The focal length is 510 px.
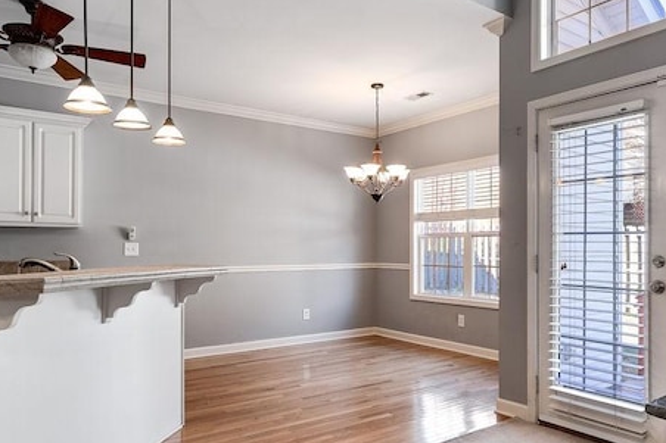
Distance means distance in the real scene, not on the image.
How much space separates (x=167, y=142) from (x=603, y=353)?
301cm

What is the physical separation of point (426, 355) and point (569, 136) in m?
3.05

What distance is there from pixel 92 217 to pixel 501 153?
378cm

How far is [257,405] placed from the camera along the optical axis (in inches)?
148

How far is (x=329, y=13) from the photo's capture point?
357 centimetres

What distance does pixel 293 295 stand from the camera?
20.2 ft

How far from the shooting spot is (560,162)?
10.4 ft

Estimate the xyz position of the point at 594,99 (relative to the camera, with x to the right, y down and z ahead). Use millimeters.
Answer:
(1566, -730, 3003)

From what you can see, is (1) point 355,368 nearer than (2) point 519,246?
No

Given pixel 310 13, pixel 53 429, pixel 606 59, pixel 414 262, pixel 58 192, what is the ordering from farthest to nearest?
1. pixel 414 262
2. pixel 58 192
3. pixel 310 13
4. pixel 606 59
5. pixel 53 429

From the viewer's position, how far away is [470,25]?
367cm

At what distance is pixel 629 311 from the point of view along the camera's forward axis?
2764 mm

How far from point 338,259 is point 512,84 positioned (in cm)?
356

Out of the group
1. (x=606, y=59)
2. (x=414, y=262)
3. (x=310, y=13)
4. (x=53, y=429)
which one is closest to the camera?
(x=53, y=429)

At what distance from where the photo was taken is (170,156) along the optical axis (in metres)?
5.44

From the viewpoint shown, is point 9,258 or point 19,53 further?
point 9,258

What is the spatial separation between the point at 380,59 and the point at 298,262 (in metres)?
2.78

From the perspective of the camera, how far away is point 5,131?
4324mm

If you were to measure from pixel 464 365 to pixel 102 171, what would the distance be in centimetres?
398

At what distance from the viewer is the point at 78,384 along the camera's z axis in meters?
2.41

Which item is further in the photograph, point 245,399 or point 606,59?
point 245,399

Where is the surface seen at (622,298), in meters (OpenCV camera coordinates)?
(1.64, 0.43, 2.79)

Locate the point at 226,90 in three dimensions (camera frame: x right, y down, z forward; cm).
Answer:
(-107, -132, 529)
